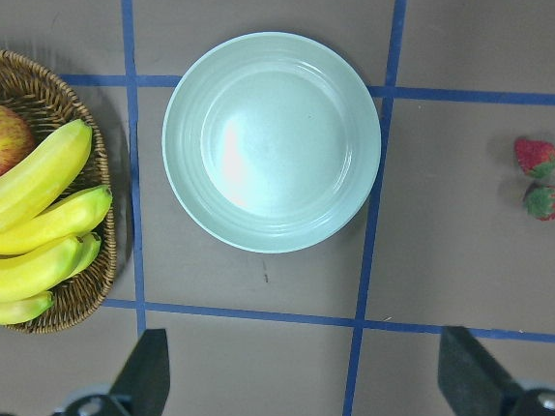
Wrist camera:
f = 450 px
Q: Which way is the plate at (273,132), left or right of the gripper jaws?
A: left
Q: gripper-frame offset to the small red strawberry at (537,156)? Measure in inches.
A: 8.4in right / 2.0in up / 9.8in forward
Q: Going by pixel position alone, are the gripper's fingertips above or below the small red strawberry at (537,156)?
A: below
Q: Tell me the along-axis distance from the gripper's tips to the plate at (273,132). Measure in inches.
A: 11.1in
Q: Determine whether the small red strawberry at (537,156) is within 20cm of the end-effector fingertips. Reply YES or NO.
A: NO
